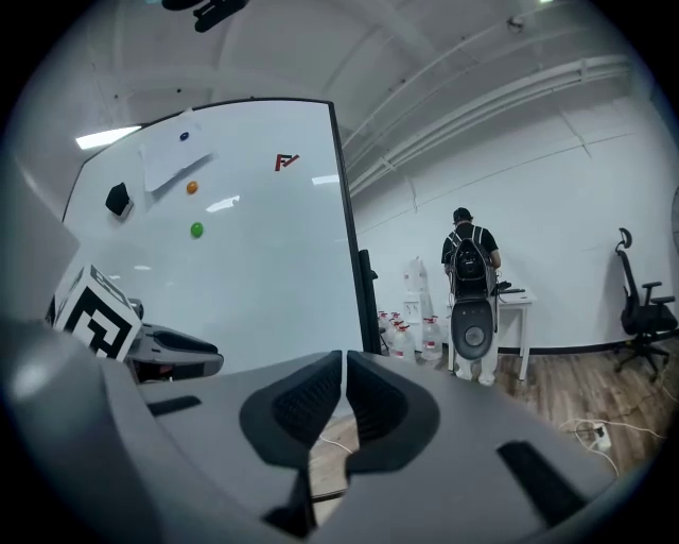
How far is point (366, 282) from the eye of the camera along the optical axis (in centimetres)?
35.5

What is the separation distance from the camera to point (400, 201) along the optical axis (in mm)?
2585

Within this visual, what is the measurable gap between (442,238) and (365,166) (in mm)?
1968

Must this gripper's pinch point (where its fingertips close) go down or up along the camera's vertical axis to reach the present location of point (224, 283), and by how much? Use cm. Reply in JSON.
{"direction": "up", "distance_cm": 2.7}

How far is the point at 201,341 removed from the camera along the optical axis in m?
0.180

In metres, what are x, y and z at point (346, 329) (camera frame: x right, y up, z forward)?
(0.010, -0.131, 0.341)

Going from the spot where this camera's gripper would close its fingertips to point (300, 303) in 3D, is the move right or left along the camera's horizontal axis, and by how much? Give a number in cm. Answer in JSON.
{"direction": "left", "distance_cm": 7.8}

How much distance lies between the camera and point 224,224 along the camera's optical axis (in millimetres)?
297

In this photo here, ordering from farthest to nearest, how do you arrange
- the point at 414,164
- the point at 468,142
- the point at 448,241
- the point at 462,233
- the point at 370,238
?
the point at 370,238, the point at 414,164, the point at 468,142, the point at 448,241, the point at 462,233

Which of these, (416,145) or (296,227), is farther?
(416,145)

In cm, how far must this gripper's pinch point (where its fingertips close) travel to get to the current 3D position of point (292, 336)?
23.9

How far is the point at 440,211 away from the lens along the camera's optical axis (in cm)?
204.5

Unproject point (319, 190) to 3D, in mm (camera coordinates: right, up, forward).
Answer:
(-54, 196, 368)

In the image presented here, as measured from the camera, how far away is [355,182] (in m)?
2.624

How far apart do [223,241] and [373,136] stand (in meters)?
3.060

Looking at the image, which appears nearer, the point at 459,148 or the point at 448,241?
the point at 448,241

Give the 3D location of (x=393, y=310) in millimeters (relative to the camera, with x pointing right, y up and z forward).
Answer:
(920, -721, 2761)

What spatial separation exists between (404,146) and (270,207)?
2.383m

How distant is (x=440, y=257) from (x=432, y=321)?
2.980 ft

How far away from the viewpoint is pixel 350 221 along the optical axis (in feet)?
1.231

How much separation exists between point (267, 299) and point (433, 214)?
2546mm

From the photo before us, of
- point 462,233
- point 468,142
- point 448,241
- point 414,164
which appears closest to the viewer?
point 462,233

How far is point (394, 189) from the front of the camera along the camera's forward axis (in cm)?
267.8

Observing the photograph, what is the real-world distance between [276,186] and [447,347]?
261.7 cm

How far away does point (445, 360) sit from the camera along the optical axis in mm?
1680

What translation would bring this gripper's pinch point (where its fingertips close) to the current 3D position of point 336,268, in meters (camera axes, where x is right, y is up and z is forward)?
(-0.004, 0.058, 0.247)

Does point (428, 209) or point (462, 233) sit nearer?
point (462, 233)
